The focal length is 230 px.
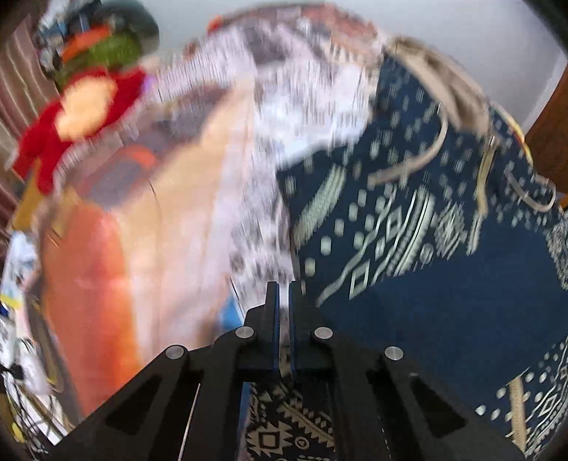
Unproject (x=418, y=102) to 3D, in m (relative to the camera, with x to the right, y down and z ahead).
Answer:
(0.158, -0.151, 0.199)

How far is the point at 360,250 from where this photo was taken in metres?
0.176

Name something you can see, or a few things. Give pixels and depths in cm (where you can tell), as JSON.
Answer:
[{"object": "printed quilt", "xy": [174, 233], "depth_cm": 15.9}, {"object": "navy hoodie", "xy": [431, 281], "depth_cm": 15.9}, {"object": "red plush toy", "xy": [78, 116]}]

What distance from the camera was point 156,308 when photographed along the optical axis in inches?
5.48

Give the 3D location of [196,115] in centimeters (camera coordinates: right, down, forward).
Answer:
(-10.0, -13.0, 21.8)

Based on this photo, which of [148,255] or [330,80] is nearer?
[148,255]

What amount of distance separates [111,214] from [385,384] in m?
0.190

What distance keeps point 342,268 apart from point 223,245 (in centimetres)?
9.8

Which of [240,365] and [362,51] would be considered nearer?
[240,365]

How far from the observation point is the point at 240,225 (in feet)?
0.638

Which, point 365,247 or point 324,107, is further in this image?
point 324,107

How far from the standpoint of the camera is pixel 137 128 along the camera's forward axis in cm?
18.5

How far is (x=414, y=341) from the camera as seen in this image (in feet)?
0.439

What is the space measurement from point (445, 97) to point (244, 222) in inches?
11.82

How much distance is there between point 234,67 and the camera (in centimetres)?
29.5

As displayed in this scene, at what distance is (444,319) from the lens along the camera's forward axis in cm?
13.7

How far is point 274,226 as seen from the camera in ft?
0.676

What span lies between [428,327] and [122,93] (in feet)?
1.771
